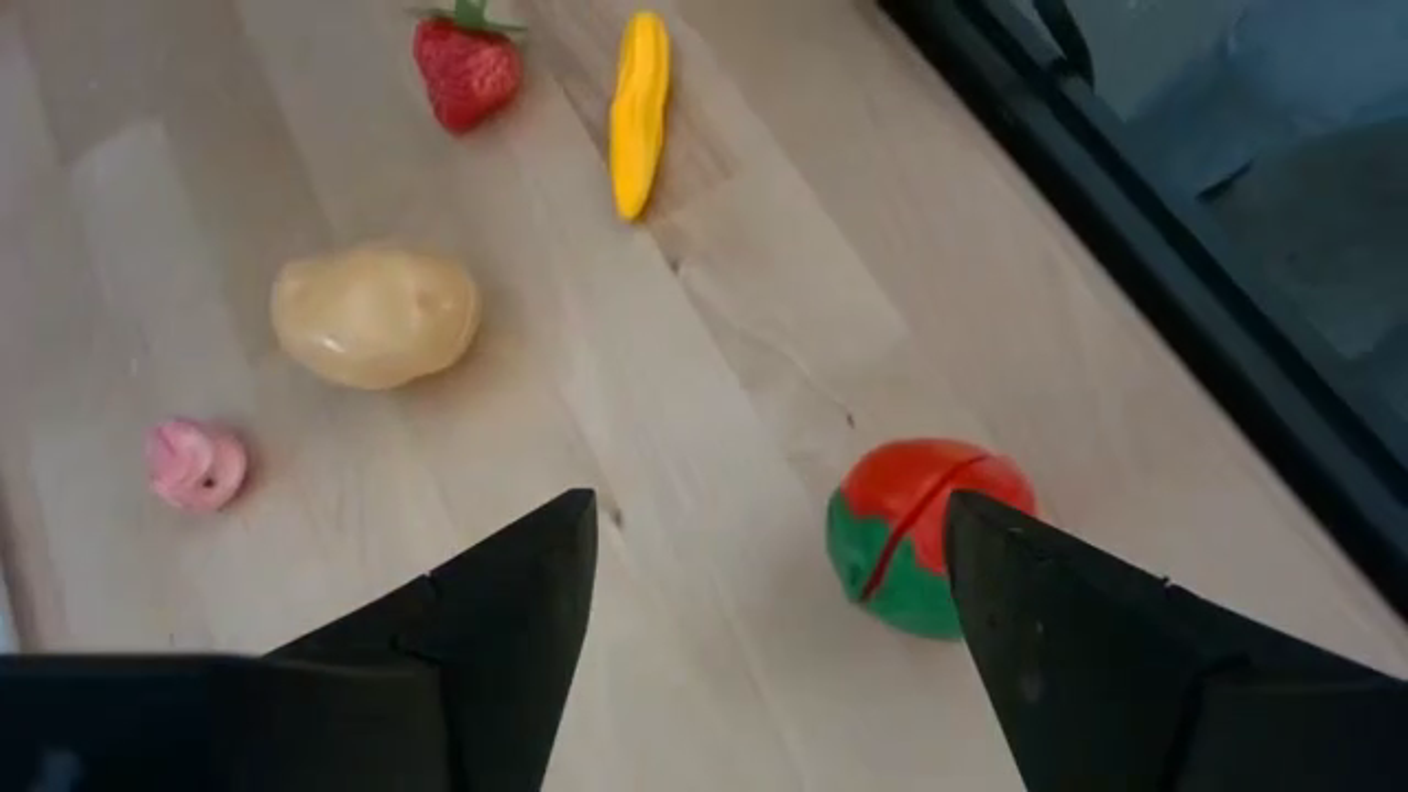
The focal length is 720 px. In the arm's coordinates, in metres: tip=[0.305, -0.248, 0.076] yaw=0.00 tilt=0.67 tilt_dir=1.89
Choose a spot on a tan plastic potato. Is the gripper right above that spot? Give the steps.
Tan plastic potato: pixel (375, 306)
Spot straight below the gripper: (824, 561)
Gap right in the picture ≈ -0.115 m
Gap up in the picture ≈ 0.067 m
Picture right, in the arm's axes = (cos(yaw), sin(yaw)) = (cos(0.00), sin(0.00)) = (1.000, 0.000)
Picture up, in the arm's axes = (-sin(yaw), cos(yaw)) = (0.000, 1.000)
Move = gap right · picture right + gap up · picture up = -0.115 · (1.000, 0.000) + 0.067 · (0.000, 1.000) = (-0.115, 0.067) m
Target = tip + move = (0.305, -0.248) + (-0.115, 0.067) = (0.190, -0.181) m
Distance to move = √((-0.115)² + 0.067²) = 0.133 m
Lined up (within 0.02 m)? 0.133 ≥ 0.02, so no
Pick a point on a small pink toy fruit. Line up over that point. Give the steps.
Small pink toy fruit: pixel (199, 460)
Spot straight below the gripper: (824, 561)
Gap right in the picture ≈ -0.186 m
Gap up in the picture ≈ 0.031 m
Picture right, in the arm's axes = (cos(yaw), sin(yaw)) = (cos(0.00), sin(0.00)) = (1.000, 0.000)
Picture up, in the arm's axes = (-sin(yaw), cos(yaw)) = (0.000, 1.000)
Move = gap right · picture right + gap up · picture up = -0.186 · (1.000, 0.000) + 0.031 · (0.000, 1.000) = (-0.186, 0.031) m
Target = tip + move = (0.305, -0.248) + (-0.186, 0.031) = (0.119, -0.217) m
Distance to move = √((-0.186)² + 0.031²) = 0.189 m
Lined up before the move (within 0.02 m)? 0.189 ≥ 0.02, so no
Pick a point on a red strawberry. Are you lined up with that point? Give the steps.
Red strawberry: pixel (467, 53)
Spot straight below the gripper: (824, 561)
Gap right in the picture ≈ -0.098 m
Gap up in the picture ≈ 0.150 m
Picture right, in the arm's axes = (cos(yaw), sin(yaw)) = (cos(0.00), sin(0.00)) = (1.000, 0.000)
Picture up, in the arm's axes = (-sin(yaw), cos(yaw)) = (0.000, 1.000)
Move = gap right · picture right + gap up · picture up = -0.098 · (1.000, 0.000) + 0.150 · (0.000, 1.000) = (-0.098, 0.150) m
Target = tip + move = (0.305, -0.248) + (-0.098, 0.150) = (0.207, -0.098) m
Distance to move = √((-0.098)² + 0.150²) = 0.179 m
Lined up (within 0.02 m)? 0.179 ≥ 0.02, so no
